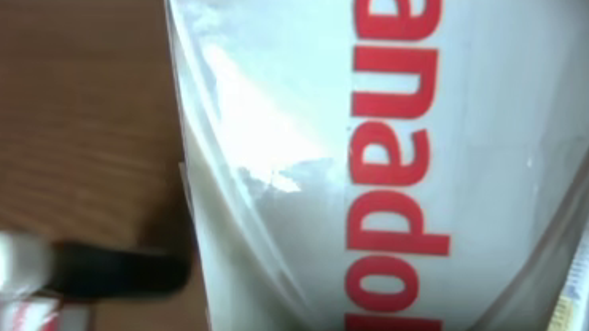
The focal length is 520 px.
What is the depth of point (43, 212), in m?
0.39
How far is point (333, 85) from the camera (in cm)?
5.8
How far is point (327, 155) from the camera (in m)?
0.06
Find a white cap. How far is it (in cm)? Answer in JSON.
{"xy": [7, 264], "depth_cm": 23.3}
